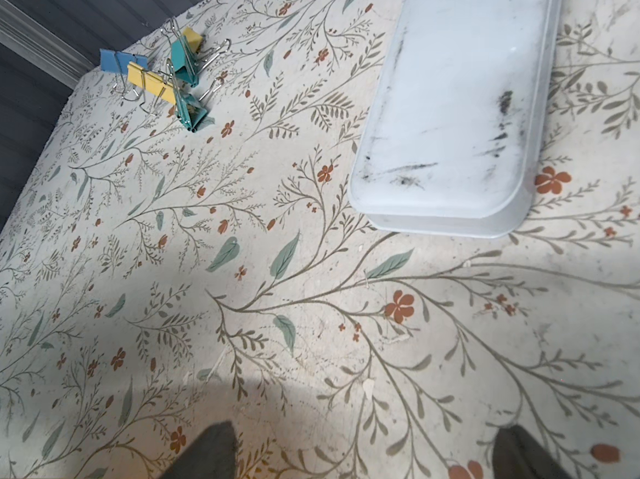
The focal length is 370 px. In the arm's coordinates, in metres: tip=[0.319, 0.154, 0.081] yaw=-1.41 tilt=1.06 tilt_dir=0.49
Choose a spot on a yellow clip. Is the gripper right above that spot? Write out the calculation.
Yellow clip: at (147, 79)
Spot straight below the gripper: (456, 448)
Gap right in the picture: about -0.284 m
Gap up in the picture: about 0.320 m
Picture right, in the arm's axes = (cos(yaw), sin(yaw)) = (cos(-1.41), sin(-1.41)) = (0.160, -0.987)
Picture up, in the arm's axes = (-sin(yaw), cos(yaw)) = (0.987, 0.160)
Move = gap right * picture right + gap up * picture up = -0.284 * (0.160, -0.987) + 0.320 * (0.987, 0.160) = (0.270, 0.332) m
Goal = tip + move = (0.319, 0.154) + (0.270, 0.332) = (0.589, 0.486) m
Distance to move = sqrt(0.270^2 + 0.332^2) = 0.428 m
Lined up (within 0.02 m)? 0.428 >= 0.02, so no
